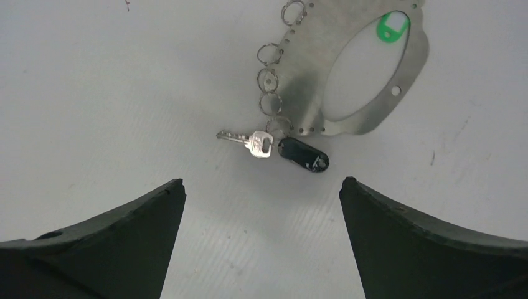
If this photo were mirrored horizontally, would the green tag @ (389, 35) appear to the left or right of the key @ (257, 141)?
(A) left
(B) right
Answer:
A
A curtain drawn sideways across the camera's view hides the green tag @ (389, 35) sooner than the key @ (257, 141). Was it drawn from the left or right?
(A) right
(B) left
Answer:
A
